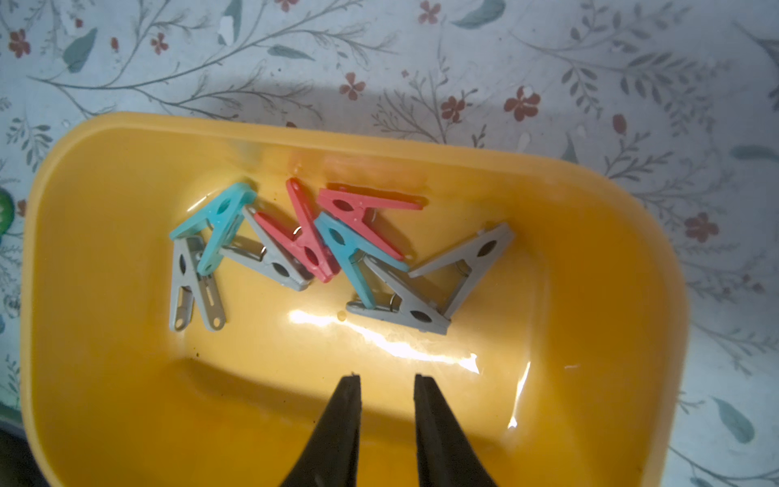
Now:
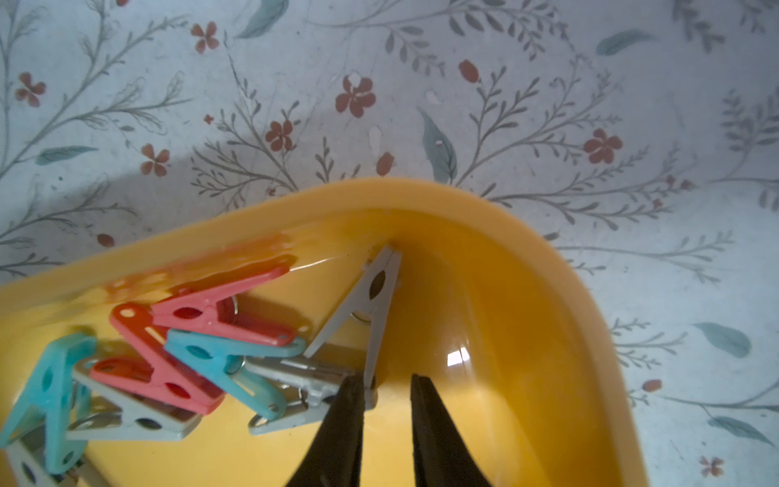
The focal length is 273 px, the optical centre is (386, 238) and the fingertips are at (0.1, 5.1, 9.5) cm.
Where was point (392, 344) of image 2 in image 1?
[470, 300]
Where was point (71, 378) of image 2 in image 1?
[239, 213]
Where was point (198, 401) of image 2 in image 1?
[322, 270]
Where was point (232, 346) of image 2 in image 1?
[363, 243]
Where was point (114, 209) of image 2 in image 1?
[307, 108]
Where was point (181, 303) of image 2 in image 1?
[340, 196]
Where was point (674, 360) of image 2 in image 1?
[685, 418]
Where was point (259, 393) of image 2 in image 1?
[366, 285]
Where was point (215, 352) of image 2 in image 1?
[348, 242]
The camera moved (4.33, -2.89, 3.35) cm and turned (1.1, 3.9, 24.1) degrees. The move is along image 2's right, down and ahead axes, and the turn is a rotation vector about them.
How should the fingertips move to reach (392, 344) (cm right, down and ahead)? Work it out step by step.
Same point in image 1: (470, 300)
Lens distortion: small
Corrected for the turn = (470, 300) rotated by (-1.1, -3.9, -24.1) degrees = (469, 269)
Disparity in x = 469 - 392 = 77 px
Pixels from centre = 469 - 386 = 83 px
Depth = (focal length × move right - pixels from centre × move ahead) / disparity = (273 × 4.33 - 83 × 3.35) / 77 = (1182.09 - 278.05) / 77 = 904.04 / 77 = 11.7 cm
Right of the camera ≈ 0.3 cm
Down from the camera ≈ 4.3 cm
From the fingertips = (right, down, depth) - fingertips = (0.3, 4.3, 11.7) - (0.1, 5.1, 9.5) = (0.2, -0.8, 2.2) cm
Would closing now pinch that exact spot? no
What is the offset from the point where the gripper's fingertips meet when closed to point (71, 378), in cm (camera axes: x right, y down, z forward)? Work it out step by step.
Same point in image 1: (239, 213)
Lens distortion: small
Corrected for the turn = (239, 213) rotated by (-1.1, -3.9, -24.1) degrees = (218, 286)
Disparity in x = 218 - 71 = 147 px
Pixels from centre = 218 - 386 = -168 px
Depth = (focal length × move right - pixels from centre × move ahead) / disparity = (273 × 4.33 - (-168) × 3.35) / 147 = (1182.09 - (-562.8)) / 147 = 1744.89 / 147 = 11.9 cm
Right of the camera ≈ -13.8 cm
Down from the camera ≈ 5.7 cm
From the fingertips = (right, down, depth) - fingertips = (-13.8, 5.7, 11.9) - (0.1, 5.1, 9.5) = (-13.9, 0.6, 2.4) cm
Would closing now pinch that exact spot? no
